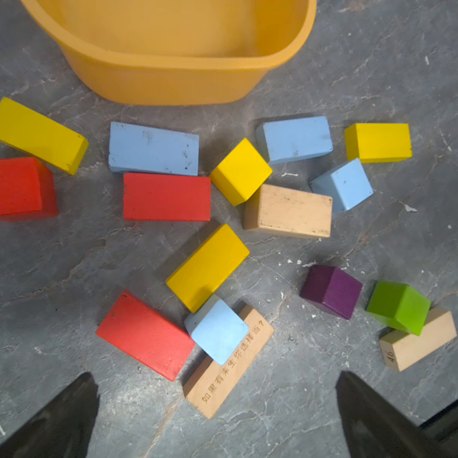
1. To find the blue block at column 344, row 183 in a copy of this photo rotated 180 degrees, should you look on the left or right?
Left
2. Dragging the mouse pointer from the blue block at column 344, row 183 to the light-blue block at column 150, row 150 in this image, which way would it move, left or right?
Left
